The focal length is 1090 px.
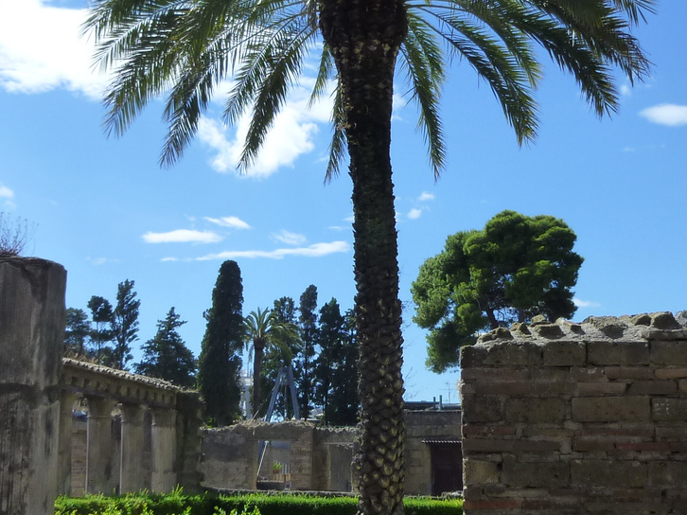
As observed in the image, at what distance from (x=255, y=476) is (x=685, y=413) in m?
27.4

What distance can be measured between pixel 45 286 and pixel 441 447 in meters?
24.3

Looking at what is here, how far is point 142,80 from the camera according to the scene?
12.1 m

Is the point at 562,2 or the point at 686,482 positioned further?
the point at 562,2

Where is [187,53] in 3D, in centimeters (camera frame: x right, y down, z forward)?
(-171, -224, 1195)

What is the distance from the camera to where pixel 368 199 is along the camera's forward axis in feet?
37.2

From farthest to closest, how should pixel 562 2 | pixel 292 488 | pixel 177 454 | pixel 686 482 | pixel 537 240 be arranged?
1. pixel 537 240
2. pixel 292 488
3. pixel 177 454
4. pixel 562 2
5. pixel 686 482

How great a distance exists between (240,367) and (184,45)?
2929 cm

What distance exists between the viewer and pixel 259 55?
1345 centimetres

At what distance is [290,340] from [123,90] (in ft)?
145

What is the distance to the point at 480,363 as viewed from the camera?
14.7ft

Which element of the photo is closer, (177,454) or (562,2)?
(562,2)

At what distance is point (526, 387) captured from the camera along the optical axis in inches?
174

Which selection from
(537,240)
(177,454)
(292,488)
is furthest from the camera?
(537,240)

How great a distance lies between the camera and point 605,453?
14.3 ft

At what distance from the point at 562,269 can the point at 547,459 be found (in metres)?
34.2

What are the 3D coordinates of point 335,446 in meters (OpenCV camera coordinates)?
(-0.22, 5.19, 30.08)

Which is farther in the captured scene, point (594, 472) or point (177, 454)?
point (177, 454)

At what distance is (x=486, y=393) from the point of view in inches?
175

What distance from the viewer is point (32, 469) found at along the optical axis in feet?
25.1

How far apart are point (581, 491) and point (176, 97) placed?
926cm

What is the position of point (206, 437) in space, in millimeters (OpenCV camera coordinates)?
(-3939, 5184, 31497)

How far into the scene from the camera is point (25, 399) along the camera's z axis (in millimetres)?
7728
